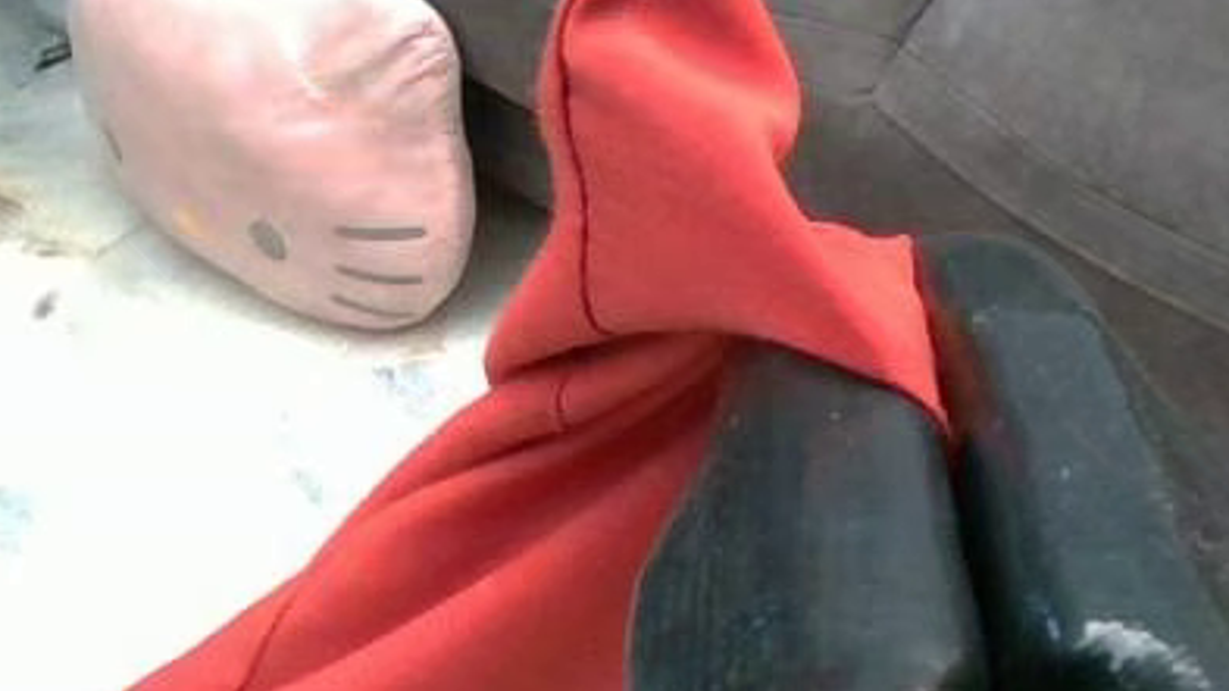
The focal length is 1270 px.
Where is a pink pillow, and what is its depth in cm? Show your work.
Position in the image: (267, 95)
Opposite edges: (71, 0), (474, 214)
Size in pixels = √((474 − 71)² + (214 − 0)²) = 456 px
Actual size ≈ 37.4 cm
Depth = focal length × actual size ÷ size in pixels = 1270 × 37.4 ÷ 456 = 104.2 cm
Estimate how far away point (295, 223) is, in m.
1.028
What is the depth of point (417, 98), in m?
0.967
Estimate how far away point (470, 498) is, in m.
0.101
